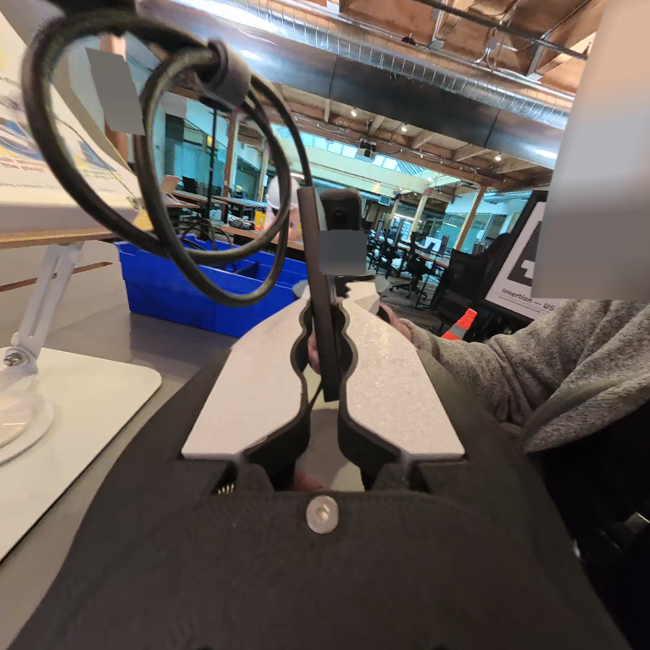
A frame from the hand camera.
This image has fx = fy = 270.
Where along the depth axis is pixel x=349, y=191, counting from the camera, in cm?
Approx. 26.5 centimetres
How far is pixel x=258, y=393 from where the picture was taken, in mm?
Approx. 78 millimetres
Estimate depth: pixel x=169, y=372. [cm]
Approx. 31.2 centimetres
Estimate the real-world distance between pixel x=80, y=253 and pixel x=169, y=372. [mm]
Approx. 148 millimetres
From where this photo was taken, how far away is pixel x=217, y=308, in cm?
Approx. 39.9 centimetres
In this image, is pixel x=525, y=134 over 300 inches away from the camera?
No
